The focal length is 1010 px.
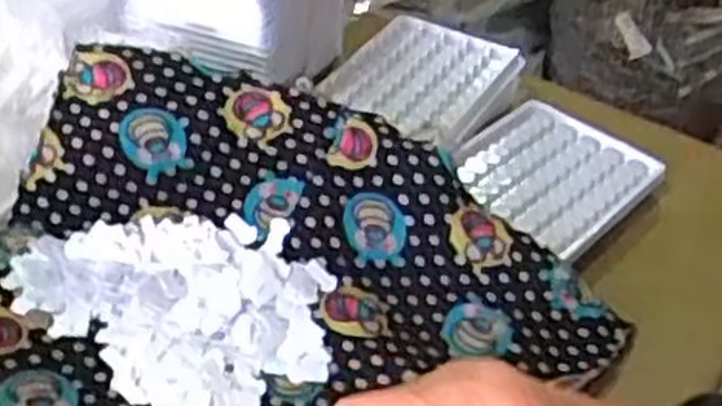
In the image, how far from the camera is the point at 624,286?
521 mm

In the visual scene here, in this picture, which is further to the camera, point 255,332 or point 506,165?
point 506,165

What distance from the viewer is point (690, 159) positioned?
1.992ft

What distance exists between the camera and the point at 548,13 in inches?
72.47

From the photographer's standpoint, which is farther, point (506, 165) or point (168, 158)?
point (506, 165)

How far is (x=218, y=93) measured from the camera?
0.511 m

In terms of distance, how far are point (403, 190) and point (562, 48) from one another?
1.258 m

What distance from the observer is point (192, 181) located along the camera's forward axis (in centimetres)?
49.8

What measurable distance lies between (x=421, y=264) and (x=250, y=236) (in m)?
0.084

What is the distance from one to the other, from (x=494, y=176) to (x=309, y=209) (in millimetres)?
126

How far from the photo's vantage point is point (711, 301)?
51.7 cm

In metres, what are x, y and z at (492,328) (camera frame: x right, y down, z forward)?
(0.062, 0.058, 0.475)

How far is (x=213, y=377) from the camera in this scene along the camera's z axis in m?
0.439

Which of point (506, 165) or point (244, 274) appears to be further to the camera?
point (506, 165)

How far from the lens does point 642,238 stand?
1.806 feet

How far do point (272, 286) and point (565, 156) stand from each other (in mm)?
212

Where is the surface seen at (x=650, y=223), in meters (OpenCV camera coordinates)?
(0.161, 0.011, 0.561)

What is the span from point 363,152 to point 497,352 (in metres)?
0.117

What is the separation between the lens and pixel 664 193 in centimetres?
57.9

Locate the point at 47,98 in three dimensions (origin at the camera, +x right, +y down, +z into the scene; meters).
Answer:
(-0.156, -0.052, 0.501)

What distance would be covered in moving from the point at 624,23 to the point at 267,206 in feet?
4.222
